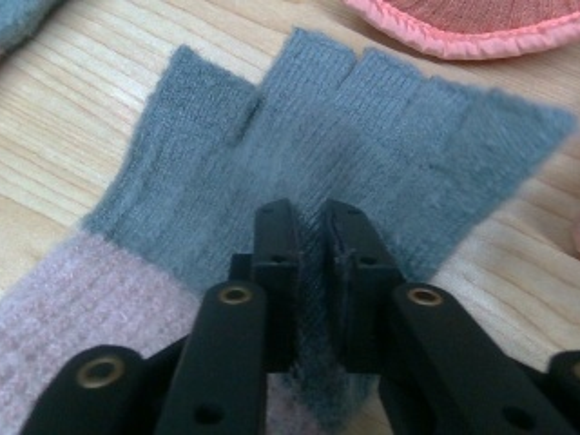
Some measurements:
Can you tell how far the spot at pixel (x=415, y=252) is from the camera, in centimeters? 9.9 cm
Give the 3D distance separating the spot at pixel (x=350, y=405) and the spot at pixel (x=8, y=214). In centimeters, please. 11.5 cm
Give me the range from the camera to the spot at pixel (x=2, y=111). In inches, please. 5.2 in
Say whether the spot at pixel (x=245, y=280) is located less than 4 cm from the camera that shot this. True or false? false
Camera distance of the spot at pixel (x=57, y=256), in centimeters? 11.4 cm
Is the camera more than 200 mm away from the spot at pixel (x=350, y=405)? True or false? false
